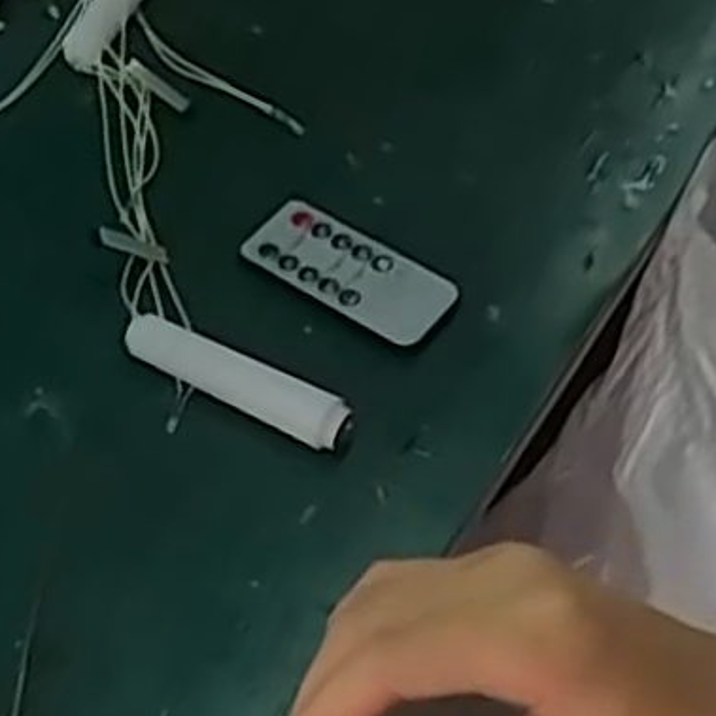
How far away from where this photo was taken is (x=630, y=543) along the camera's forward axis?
565 mm

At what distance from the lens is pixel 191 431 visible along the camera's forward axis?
17.70 inches

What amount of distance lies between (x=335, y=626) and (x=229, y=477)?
13.0 cm

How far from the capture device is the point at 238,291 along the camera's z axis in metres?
0.491

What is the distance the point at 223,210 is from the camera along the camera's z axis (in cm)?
51.1

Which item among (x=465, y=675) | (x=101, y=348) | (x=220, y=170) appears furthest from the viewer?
(x=220, y=170)

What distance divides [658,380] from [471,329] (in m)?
0.114

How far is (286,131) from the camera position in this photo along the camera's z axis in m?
0.554

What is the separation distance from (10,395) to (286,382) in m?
0.103

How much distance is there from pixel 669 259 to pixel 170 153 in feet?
0.713

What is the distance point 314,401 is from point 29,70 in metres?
0.236

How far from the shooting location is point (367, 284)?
0.491m

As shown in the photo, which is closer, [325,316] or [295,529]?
[295,529]

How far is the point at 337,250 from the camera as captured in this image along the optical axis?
502 mm

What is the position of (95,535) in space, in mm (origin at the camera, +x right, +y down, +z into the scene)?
(-91, 61, 422)

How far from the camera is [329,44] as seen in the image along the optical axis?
22.94 inches

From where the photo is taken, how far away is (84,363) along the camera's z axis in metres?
0.457

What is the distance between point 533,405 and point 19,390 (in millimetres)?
194

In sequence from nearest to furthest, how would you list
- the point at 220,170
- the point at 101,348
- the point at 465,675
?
the point at 465,675
the point at 101,348
the point at 220,170

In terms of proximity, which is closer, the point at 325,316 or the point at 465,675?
the point at 465,675

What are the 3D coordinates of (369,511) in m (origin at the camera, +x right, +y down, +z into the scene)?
(0.004, 0.053, 0.433)

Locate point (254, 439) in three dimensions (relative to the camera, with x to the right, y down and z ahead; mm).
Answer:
(-38, 29, 446)
